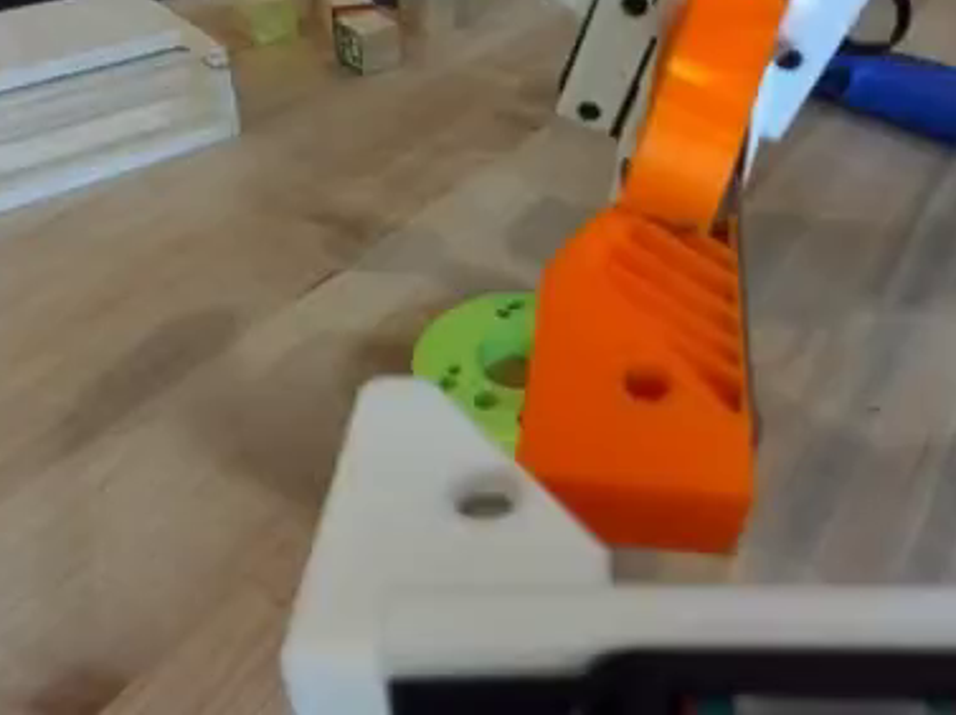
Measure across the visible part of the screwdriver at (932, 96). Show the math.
True size ≈ 4.5 cm
Edge pixels: (921, 132), (943, 65)
Size in pixels = √((943 − 921)² + (132 − 65)²) = 71 px
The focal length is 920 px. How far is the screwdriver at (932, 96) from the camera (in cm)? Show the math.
Depth = focal length × true size / size in pixels = 920 × 4.5 / 71 = 58.3 cm
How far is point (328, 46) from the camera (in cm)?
62.8
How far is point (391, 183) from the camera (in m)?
0.50
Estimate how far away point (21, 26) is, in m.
0.49
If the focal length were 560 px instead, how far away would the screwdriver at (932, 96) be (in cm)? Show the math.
Depth = focal length × true size / size in pixels = 560 × 4.5 / 71 = 35.5 cm
